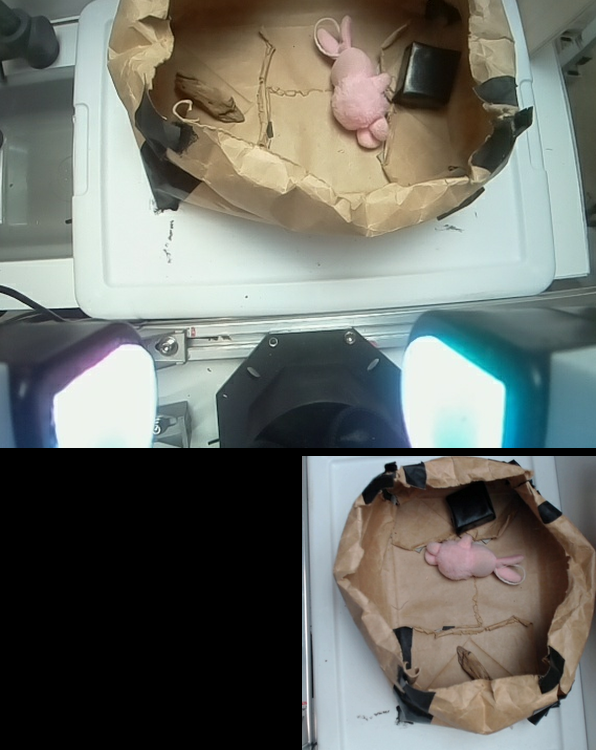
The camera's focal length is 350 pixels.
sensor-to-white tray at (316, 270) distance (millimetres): 290
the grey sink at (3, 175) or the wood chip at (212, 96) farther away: grey sink
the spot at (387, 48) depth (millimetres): 302
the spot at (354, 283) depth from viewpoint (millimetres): 292
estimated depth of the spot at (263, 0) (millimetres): 295
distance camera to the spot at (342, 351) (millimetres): 273
